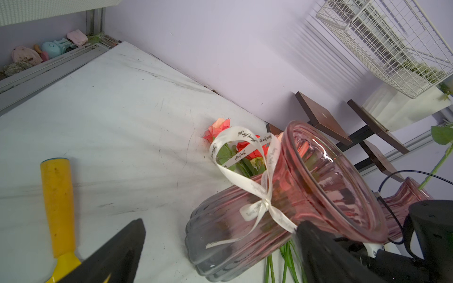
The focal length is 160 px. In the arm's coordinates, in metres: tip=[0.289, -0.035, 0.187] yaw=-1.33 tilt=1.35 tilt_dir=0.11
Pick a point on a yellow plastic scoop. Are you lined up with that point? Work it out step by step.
Yellow plastic scoop: pixel (55, 167)
Where the gripper would land if lowered straight down: (150, 281)
Gap right in the image ≈ -0.145 m
Gap up in the image ≈ 0.081 m
Image right, in the arm's axes = (cos(yaw), sin(yaw)) = (cos(-1.33), sin(-1.33)) = (0.238, -0.971)
Image up, in the arm's axes = (-sin(yaw), cos(yaw)) = (0.971, 0.238)
Move = gap right · image right + gap up · image up = -0.145 · (0.238, -0.971) + 0.081 · (0.971, 0.238) = (0.044, 0.160) m
Goal = tip + move = (0.289, -0.035) + (0.044, 0.160) = (0.333, 0.125) m
Distance to move = √(0.044² + 0.160²) = 0.166 m
Lined up (within 0.02 m)? 0.166 ≥ 0.02, so no
